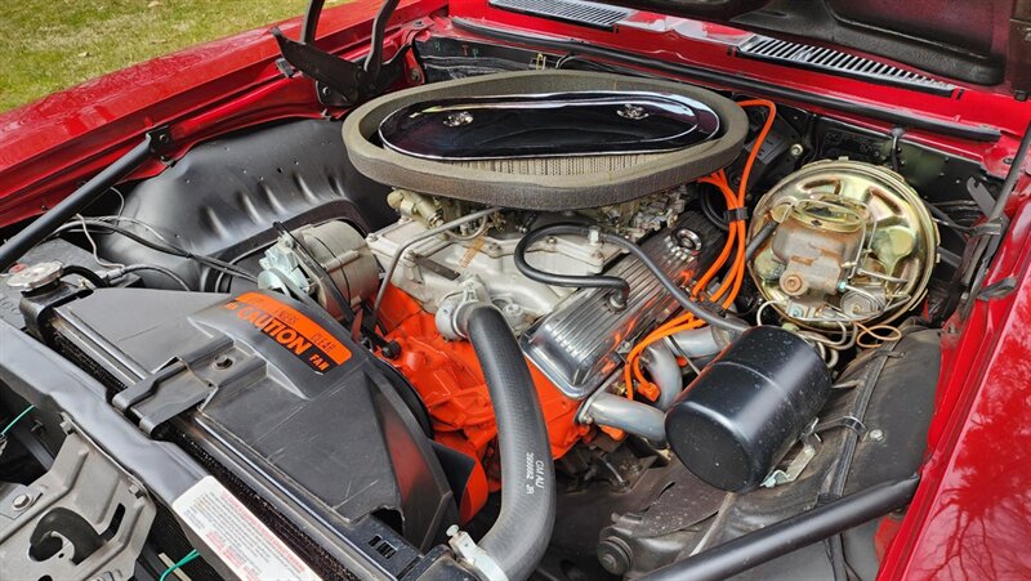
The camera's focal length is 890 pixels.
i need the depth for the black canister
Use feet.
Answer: Estimated at 3 feet.
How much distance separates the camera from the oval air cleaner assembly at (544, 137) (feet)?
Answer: Roughly 4 feet.
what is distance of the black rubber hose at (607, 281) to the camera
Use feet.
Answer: 4 feet from the camera.
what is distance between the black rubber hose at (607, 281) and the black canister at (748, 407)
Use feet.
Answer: They're about 1 foot apart.
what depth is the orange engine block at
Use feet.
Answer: The depth is 4 feet.
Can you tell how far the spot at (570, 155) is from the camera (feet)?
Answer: Around 4 feet.
